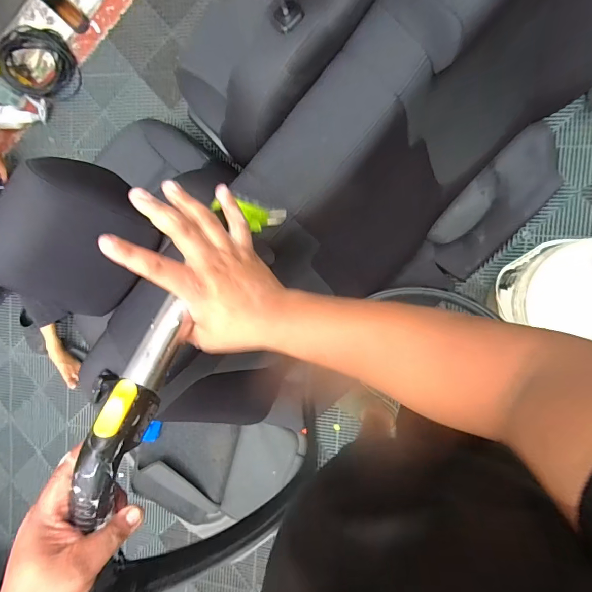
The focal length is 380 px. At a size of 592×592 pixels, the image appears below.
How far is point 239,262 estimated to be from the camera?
1.233ft

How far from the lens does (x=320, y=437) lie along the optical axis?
136.8cm

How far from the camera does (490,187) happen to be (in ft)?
3.902

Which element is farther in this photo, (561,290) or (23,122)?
(23,122)

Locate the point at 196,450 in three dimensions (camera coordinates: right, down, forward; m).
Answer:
(-0.376, 0.581, 1.382)

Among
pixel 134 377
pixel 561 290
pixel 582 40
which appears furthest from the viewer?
pixel 561 290

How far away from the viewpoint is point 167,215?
34.7 centimetres

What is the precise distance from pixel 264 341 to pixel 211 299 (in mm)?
65

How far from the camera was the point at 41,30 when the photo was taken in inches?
58.75

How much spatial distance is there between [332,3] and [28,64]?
152.5 cm

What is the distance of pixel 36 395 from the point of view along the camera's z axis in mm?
1510

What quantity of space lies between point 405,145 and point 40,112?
1.480m

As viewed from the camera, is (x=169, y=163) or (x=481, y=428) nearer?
(x=481, y=428)

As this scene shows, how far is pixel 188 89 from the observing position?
117.0 centimetres

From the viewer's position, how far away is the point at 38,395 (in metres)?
1.512

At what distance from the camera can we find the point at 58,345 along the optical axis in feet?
4.721

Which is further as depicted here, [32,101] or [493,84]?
[32,101]

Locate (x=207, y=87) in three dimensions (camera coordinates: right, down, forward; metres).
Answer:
(-0.273, -0.638, 1.186)

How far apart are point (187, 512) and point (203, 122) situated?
1.398 metres

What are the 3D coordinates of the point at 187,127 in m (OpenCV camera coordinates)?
(-0.410, -0.635, 1.449)

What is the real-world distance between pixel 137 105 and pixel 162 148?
41.0 cm

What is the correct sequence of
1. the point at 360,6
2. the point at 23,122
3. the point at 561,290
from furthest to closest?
the point at 23,122 > the point at 561,290 > the point at 360,6

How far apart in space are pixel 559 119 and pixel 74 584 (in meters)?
1.613
